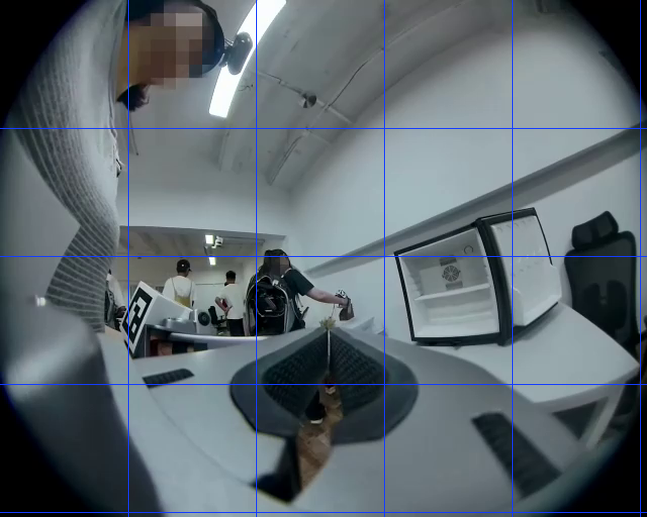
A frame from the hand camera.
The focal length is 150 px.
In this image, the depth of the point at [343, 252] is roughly 1.8 metres.
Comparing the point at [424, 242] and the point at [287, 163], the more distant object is the point at [287, 163].
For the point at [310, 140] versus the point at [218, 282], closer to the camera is the point at [310, 140].
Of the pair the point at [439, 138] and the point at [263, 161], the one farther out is the point at [263, 161].
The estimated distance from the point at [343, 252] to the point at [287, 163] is 1.8 metres.
